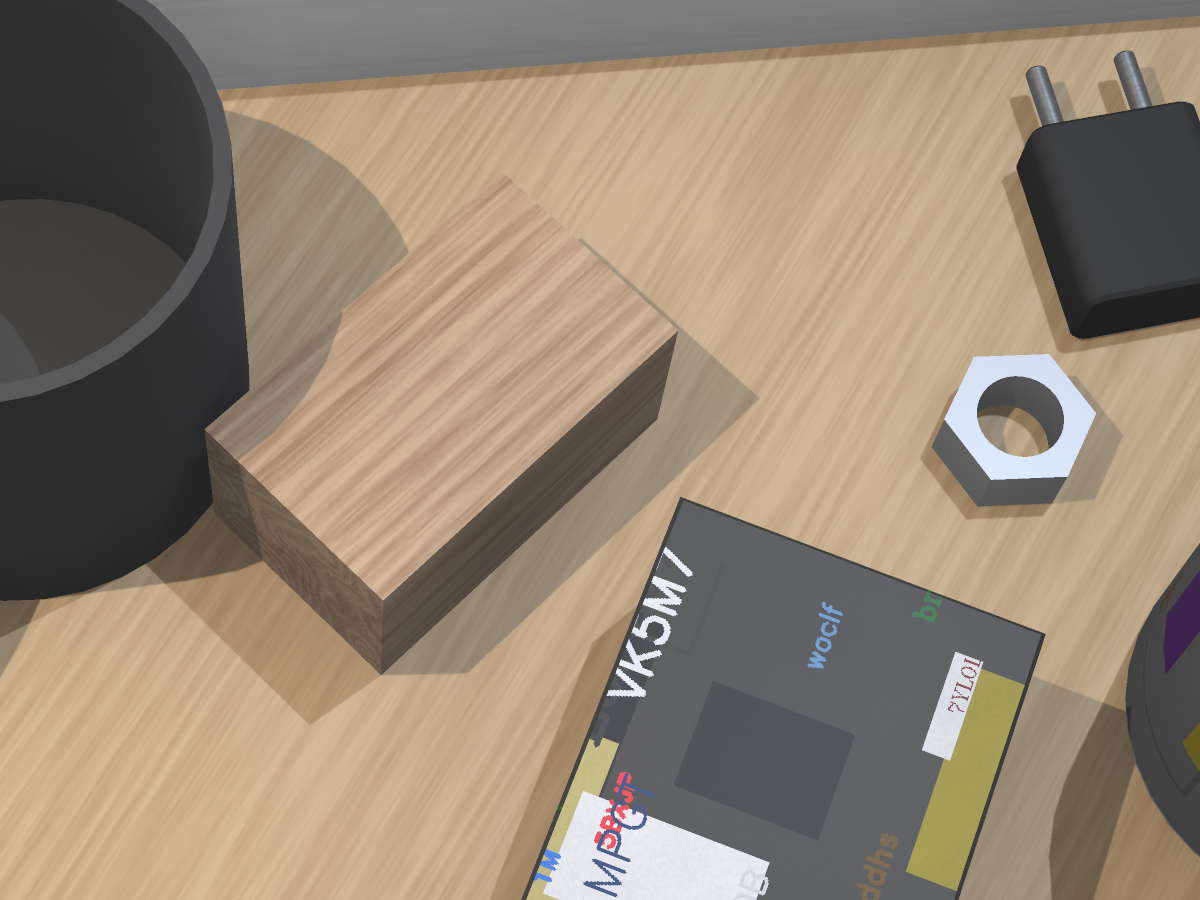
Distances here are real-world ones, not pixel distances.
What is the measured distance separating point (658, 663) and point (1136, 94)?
0.174 meters

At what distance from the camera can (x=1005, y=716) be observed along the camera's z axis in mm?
492

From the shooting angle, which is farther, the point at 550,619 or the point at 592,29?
the point at 592,29

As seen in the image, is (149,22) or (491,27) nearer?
(149,22)

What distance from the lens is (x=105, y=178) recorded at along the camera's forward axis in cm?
55.2

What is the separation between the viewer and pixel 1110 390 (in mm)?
571

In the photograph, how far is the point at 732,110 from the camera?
0.590 metres

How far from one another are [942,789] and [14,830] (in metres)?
0.166

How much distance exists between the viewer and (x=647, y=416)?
553mm

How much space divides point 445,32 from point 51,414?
0.145 meters

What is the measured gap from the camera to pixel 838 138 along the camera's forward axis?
0.589m

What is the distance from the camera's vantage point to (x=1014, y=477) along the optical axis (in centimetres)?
54.7

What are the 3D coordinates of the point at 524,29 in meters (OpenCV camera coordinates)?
(-0.015, -0.084, 0.576)

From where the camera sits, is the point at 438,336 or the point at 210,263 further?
the point at 438,336

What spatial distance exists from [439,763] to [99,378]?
10.9cm

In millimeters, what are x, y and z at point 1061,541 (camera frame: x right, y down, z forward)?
(89, 18, 557)

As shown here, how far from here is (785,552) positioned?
0.501 meters
